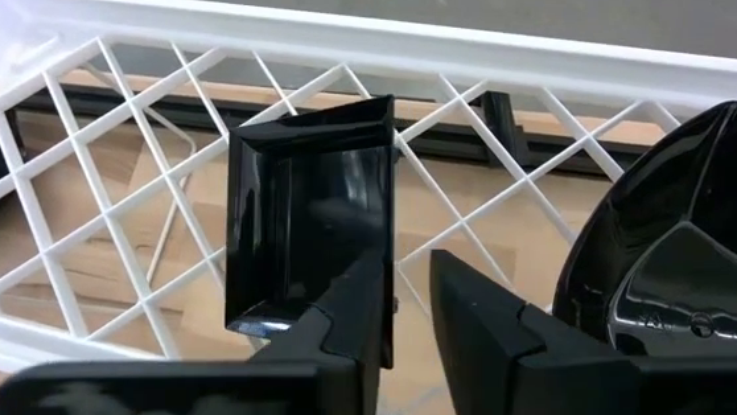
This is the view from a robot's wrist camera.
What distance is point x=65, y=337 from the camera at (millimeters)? Roughly 139 millimeters
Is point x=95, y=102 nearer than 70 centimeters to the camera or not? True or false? True
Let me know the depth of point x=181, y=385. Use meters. Roughly 0.034 meters
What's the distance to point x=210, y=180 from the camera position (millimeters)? Roughly 314 millimeters
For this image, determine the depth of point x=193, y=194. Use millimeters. Roughly 312 millimeters
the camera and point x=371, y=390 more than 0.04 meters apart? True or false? True
